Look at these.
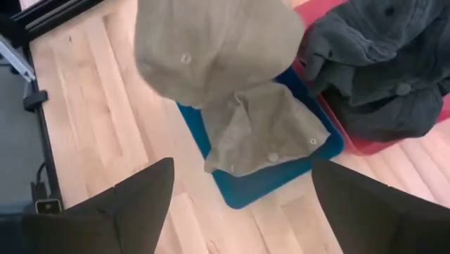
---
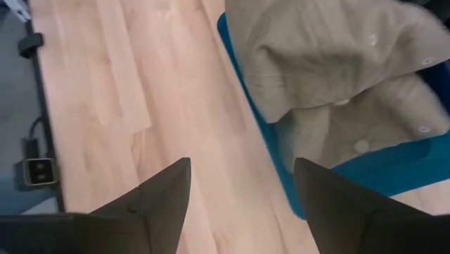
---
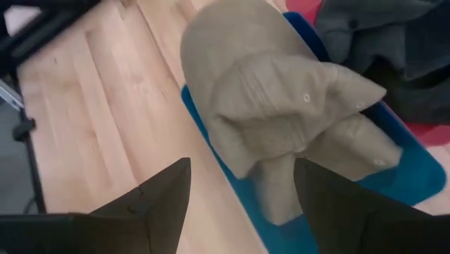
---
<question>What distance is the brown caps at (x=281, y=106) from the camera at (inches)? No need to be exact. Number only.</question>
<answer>8</answer>
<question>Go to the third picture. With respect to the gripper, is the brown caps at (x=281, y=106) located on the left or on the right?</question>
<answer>right</answer>
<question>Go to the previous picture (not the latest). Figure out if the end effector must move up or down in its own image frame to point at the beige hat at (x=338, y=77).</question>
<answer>up</answer>
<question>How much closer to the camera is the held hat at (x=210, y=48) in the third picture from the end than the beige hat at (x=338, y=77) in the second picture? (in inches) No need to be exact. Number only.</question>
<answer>1</answer>
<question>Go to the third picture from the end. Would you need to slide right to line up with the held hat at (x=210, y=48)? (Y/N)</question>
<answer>N</answer>
